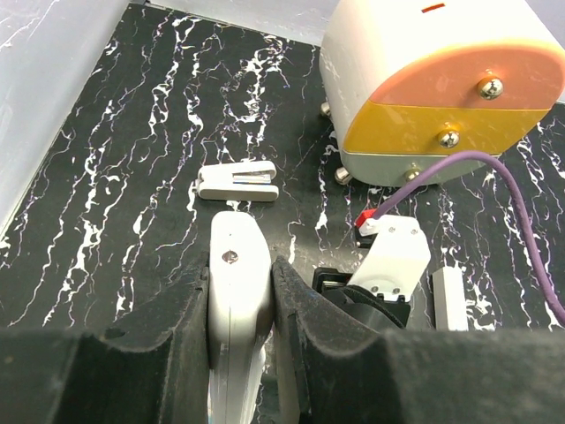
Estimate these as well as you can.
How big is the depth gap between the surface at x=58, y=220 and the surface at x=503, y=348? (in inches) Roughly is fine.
Around 16in.
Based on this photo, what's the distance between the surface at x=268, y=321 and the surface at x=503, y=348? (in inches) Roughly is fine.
Around 3in.
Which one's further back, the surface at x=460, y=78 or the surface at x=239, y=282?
The surface at x=460, y=78.
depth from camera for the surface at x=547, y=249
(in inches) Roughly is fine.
Around 23in.
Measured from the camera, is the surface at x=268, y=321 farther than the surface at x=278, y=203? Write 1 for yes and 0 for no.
0
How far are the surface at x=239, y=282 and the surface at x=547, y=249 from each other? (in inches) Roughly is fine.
Around 24in.
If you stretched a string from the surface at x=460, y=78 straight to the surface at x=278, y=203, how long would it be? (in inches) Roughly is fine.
Around 10in.
